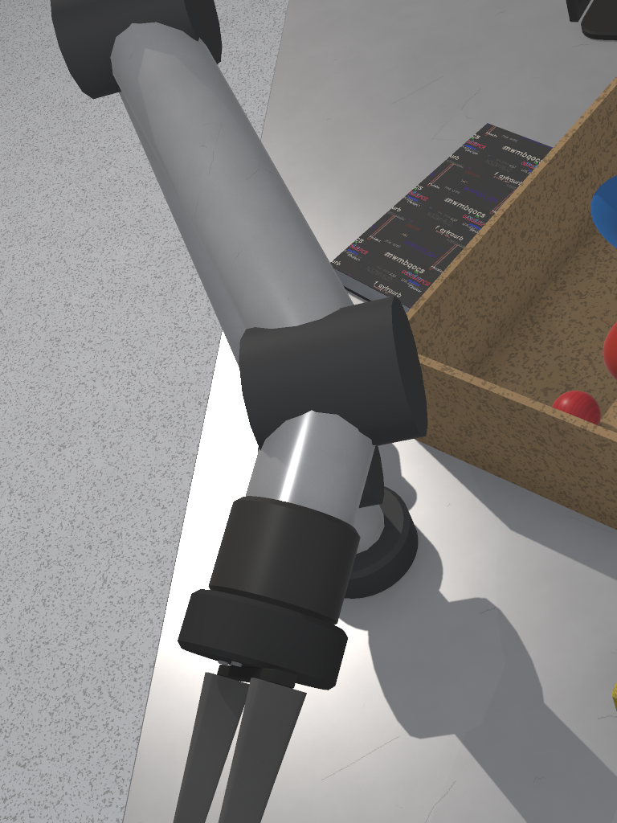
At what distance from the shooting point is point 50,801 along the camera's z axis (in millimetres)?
1830

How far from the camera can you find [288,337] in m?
0.644

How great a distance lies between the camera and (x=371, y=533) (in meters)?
1.024

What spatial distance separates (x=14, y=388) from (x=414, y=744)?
5.337 feet

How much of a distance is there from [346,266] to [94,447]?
1.093 metres

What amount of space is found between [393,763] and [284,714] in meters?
0.405

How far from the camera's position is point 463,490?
108.3 centimetres

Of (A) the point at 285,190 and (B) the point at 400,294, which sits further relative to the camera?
(B) the point at 400,294

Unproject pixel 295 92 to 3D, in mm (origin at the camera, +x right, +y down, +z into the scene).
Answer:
(-15, -370, 1532)

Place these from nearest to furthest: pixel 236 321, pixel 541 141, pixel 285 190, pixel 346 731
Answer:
pixel 285 190
pixel 236 321
pixel 346 731
pixel 541 141

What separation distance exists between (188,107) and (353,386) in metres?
0.193

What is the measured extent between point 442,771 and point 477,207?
562 millimetres

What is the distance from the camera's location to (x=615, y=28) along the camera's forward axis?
55.34 inches

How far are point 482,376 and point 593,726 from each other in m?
0.347

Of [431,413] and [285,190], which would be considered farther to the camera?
[431,413]

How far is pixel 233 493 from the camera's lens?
115.9cm

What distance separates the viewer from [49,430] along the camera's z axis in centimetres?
232.5

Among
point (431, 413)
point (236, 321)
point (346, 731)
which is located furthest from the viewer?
point (431, 413)

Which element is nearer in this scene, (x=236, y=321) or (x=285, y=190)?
(x=285, y=190)

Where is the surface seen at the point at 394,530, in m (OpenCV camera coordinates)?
(0.067, 0.093, 1.035)

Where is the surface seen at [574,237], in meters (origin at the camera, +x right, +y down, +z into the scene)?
(0.242, -0.158, 1.203)

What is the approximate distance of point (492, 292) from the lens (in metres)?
1.133

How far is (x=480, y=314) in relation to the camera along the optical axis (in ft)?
3.715
